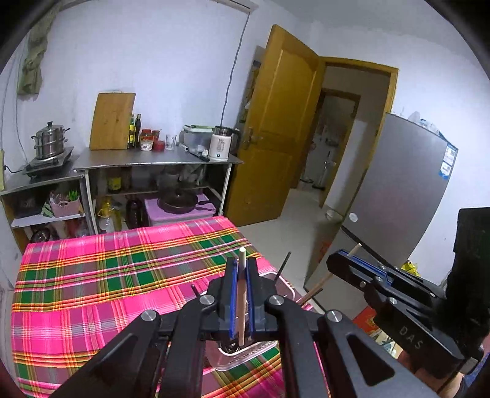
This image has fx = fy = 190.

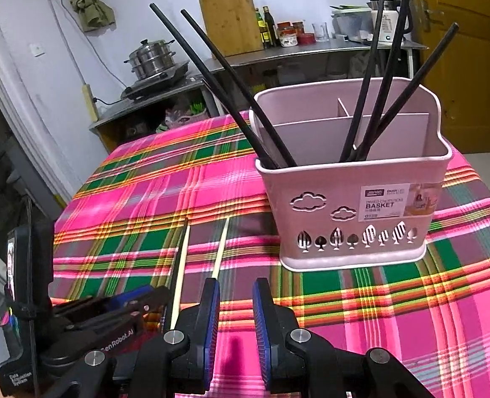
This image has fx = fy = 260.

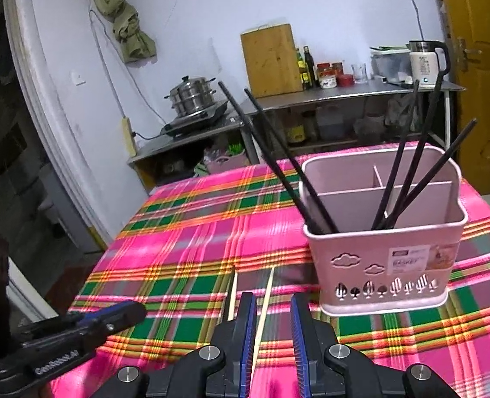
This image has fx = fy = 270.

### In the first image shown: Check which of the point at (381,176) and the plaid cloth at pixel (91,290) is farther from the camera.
the point at (381,176)

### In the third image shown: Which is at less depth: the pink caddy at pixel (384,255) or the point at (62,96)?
the pink caddy at pixel (384,255)

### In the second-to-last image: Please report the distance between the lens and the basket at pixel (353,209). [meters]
0.18 m

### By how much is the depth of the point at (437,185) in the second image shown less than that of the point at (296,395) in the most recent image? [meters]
0.04 m

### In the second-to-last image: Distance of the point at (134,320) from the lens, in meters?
0.16 m

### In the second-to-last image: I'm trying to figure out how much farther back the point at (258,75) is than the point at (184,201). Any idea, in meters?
1.05 m

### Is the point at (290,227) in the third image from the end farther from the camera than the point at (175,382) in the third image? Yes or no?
yes

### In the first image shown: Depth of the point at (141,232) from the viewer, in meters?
0.52 m

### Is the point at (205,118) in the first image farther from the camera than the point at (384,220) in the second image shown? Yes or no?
yes

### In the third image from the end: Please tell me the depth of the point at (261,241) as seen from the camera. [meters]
1.82 m

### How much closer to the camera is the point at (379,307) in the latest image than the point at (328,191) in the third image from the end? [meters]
2.66 m

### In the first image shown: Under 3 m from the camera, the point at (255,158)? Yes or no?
yes

